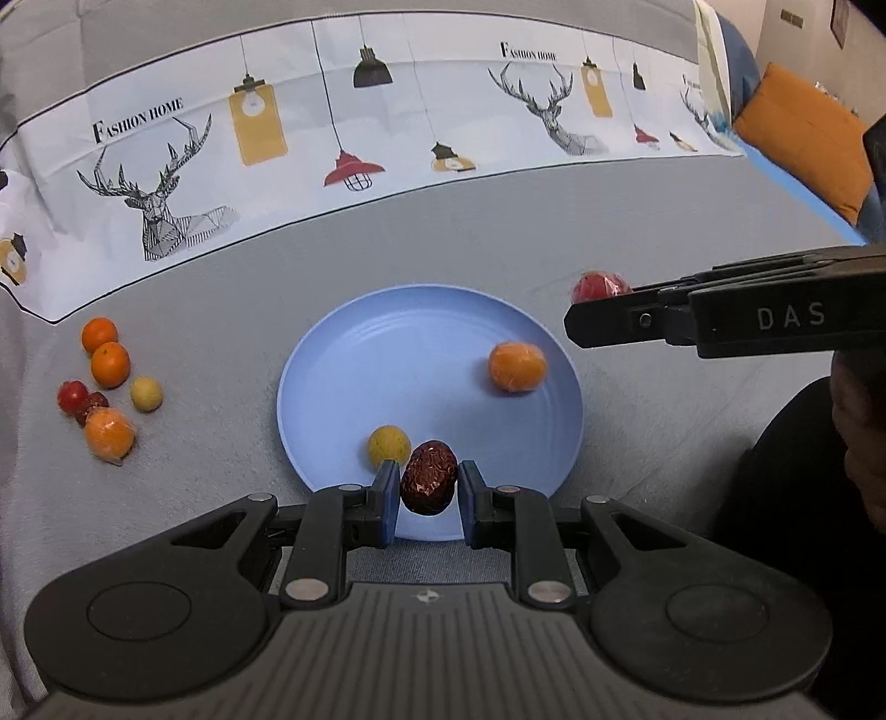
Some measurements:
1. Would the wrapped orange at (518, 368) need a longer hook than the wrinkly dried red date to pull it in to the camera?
Yes
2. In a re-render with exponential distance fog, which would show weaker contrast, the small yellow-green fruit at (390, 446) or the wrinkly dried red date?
The small yellow-green fruit
